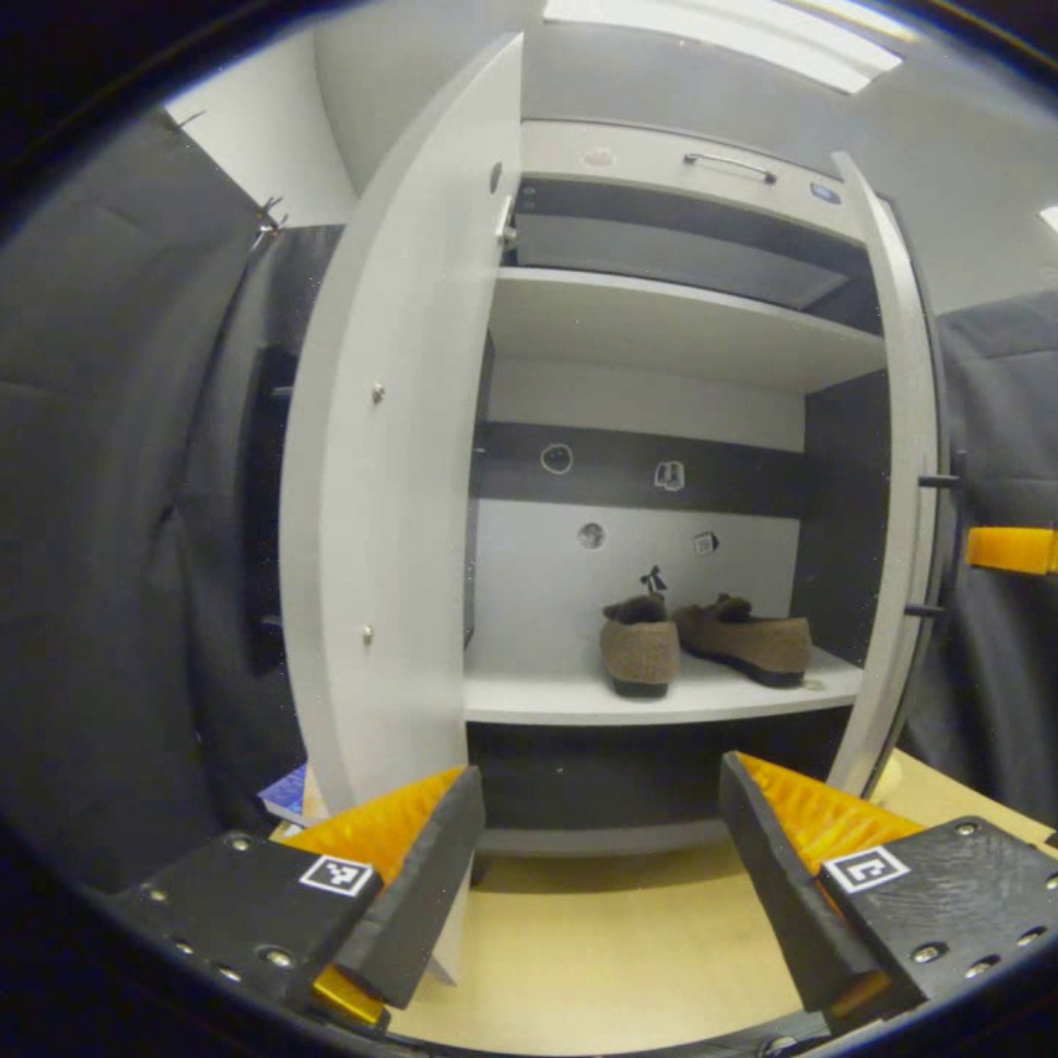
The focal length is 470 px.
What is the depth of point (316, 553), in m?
0.126
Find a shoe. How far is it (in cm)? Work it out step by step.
Location: (641, 634)
Edge pixels: (601, 645), (678, 645)
Span in pixels = 678 - 601 = 77 px
True span ≈ 7.9 cm
Depth = focal length × true span / span in pixels = 470 × 7.9 / 77 = 48.2 cm
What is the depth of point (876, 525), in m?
0.536
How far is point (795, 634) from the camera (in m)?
0.481
